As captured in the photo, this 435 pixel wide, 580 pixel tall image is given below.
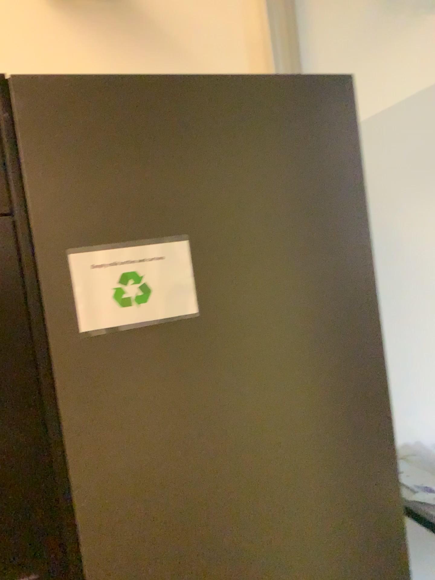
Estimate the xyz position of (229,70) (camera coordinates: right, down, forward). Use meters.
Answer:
(0.04, -0.68, 1.53)

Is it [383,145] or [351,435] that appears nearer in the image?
[351,435]

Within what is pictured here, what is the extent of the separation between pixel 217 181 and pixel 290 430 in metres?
0.51

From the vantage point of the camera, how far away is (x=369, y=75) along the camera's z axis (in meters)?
1.71

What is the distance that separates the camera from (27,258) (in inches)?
31.3

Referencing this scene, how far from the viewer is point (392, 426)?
1.71 m

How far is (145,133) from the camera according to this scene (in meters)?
0.86

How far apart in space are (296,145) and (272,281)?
0.91 feet

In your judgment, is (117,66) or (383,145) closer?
(117,66)

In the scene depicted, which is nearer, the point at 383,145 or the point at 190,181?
the point at 190,181

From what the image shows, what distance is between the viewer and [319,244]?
38.3 inches

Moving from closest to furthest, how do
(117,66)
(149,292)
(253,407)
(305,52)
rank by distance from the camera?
(149,292)
(253,407)
(117,66)
(305,52)

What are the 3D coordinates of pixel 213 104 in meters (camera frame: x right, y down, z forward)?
(-0.01, -0.33, 0.90)

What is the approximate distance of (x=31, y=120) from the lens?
794 mm

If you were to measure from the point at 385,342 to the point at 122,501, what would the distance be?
1190mm

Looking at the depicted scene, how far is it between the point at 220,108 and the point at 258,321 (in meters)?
0.41

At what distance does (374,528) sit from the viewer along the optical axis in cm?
102

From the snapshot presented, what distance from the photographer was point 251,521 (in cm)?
93

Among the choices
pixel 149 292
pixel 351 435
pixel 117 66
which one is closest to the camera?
pixel 149 292

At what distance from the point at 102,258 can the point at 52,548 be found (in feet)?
1.63

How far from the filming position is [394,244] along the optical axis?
1.75m

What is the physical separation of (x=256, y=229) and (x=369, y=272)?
28 centimetres

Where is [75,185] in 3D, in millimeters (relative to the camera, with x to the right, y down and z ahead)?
(-241, -166, 818)
